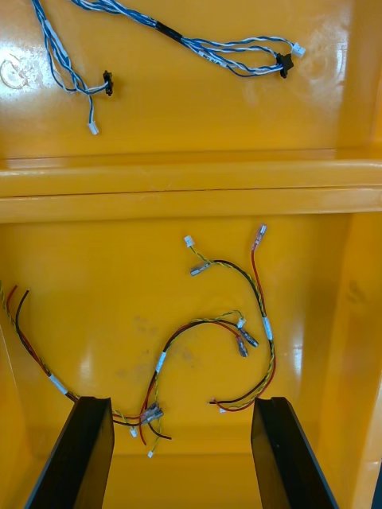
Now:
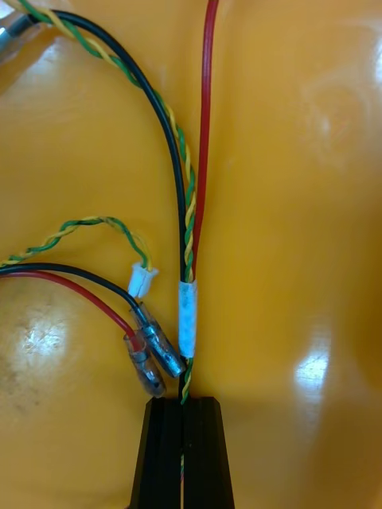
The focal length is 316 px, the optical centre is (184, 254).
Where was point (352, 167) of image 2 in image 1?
[294, 278]
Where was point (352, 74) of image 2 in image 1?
[289, 256]
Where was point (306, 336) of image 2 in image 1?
[289, 327]
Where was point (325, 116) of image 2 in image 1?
[284, 266]
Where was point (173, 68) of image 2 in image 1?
[242, 261]
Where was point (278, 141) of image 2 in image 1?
[272, 274]
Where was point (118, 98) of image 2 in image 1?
[227, 269]
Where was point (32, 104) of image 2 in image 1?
[203, 274]
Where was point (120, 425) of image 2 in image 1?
[228, 368]
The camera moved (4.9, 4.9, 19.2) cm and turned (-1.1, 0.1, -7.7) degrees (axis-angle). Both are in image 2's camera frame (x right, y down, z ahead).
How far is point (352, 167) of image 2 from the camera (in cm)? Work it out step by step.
In image 1: (294, 278)
Lens distortion: small
Without the rotation = (294, 278) rotated by (1.1, -0.1, 7.7) degrees = (289, 286)
Shift in y = 286 - 167 = 119 px
Pixels from centre = 286 - 254 = 32 px
Depth = (focal length × move down - pixels from centre × move ahead) / shift = (316 × 4.9 - 32 × 19.2) / 119 = (1548.4 - 614.4) / 119 = 934 / 119 = 7.8 cm
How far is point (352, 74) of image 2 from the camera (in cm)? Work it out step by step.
In image 1: (289, 256)
Lens distortion: small
Without the rotation = (289, 256) rotated by (1.1, -0.1, 7.7) degrees = (288, 264)
Shift in y = 264 - 74 = 190 px
Pixels from centre = 264 - 254 = 10 px
Depth = (focal length × move down - pixels from centre × move ahead) / shift = (316 × 4.9 - 10 × 19.2) / 190 = (1548.4 - 192) / 190 = 1356.4 / 190 = 7.1 cm
